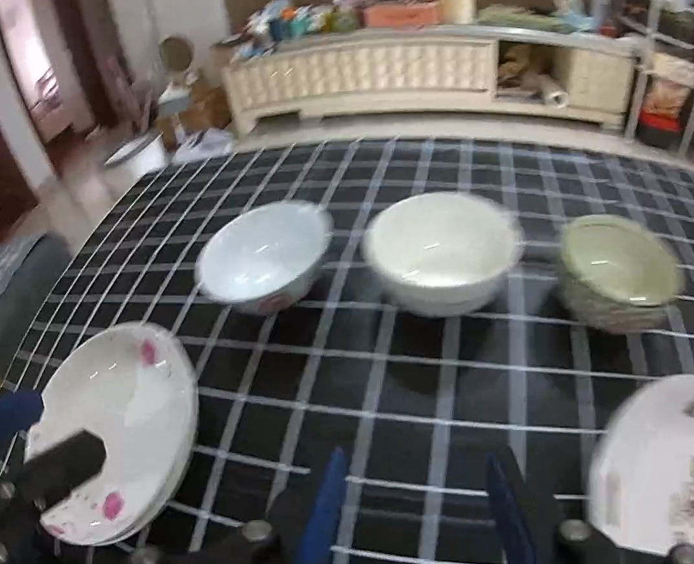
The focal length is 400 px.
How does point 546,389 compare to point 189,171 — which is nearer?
point 546,389

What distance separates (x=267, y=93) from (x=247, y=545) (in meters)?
1.837

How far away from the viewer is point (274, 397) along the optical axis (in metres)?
0.282

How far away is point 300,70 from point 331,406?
1.613 meters

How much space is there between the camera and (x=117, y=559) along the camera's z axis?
0.205 meters

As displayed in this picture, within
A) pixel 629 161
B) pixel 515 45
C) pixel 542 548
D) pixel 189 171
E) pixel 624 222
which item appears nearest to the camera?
pixel 542 548

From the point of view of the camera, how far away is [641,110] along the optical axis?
1.218m

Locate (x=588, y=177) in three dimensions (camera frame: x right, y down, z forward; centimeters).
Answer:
(29.0, -14.5, 41.5)

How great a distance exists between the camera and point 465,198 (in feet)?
1.028

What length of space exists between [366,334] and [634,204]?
35.3 cm

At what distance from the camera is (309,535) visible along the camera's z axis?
68 millimetres

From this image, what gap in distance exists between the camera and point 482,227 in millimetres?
309

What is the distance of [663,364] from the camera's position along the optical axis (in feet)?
0.762

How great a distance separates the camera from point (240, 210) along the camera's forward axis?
0.475 meters

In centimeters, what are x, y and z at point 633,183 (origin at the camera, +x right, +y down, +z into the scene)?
(35.4, -14.5, 40.0)

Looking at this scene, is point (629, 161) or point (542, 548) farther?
point (629, 161)

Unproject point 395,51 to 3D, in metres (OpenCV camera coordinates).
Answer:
(0.150, -0.936, 1.392)

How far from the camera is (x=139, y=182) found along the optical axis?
0.634 metres

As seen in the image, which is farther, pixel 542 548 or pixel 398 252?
pixel 398 252

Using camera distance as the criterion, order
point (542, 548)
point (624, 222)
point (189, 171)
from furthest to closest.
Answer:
point (189, 171), point (624, 222), point (542, 548)

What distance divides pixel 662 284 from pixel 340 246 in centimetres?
29.1

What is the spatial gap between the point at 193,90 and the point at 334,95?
28.39 inches

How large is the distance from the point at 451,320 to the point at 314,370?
11.3cm
